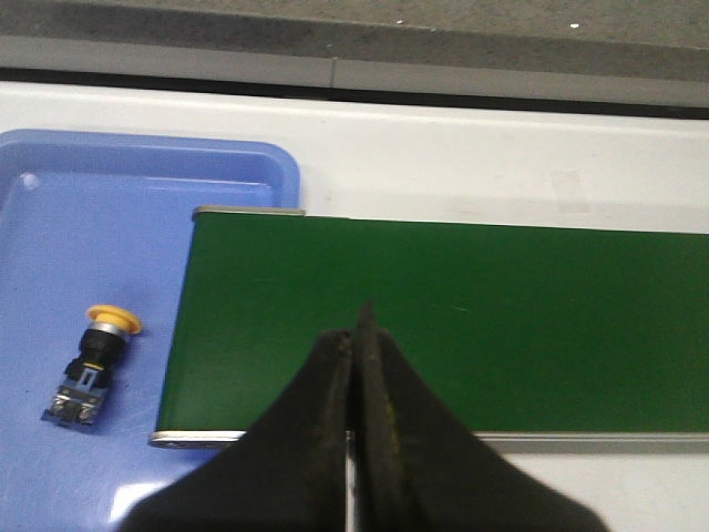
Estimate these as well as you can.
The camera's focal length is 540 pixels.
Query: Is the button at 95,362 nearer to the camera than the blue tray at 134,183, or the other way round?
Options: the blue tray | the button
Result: the button
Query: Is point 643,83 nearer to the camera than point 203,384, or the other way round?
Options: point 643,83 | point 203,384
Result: point 203,384
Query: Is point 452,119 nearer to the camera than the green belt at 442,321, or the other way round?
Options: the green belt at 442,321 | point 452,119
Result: the green belt at 442,321
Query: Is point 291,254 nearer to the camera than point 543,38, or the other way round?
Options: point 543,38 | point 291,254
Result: point 291,254
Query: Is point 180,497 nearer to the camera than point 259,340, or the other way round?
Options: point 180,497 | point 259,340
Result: point 180,497
